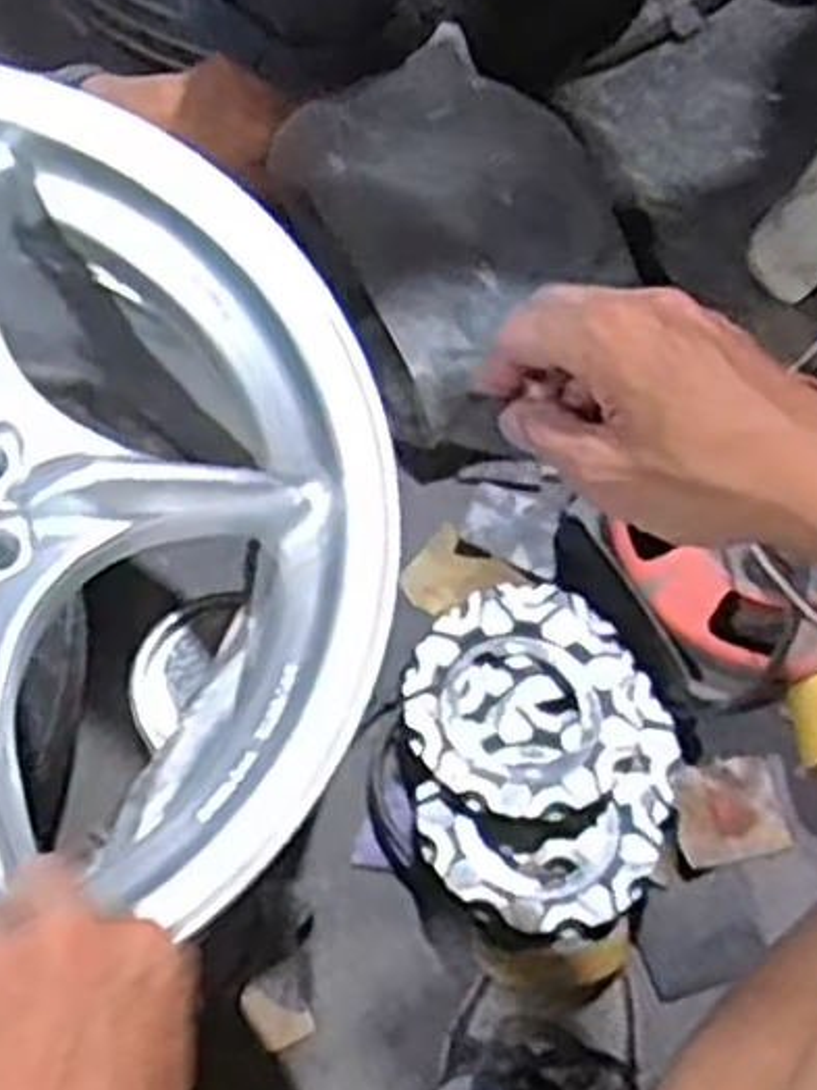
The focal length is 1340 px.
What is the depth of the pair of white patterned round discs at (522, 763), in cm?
80.1
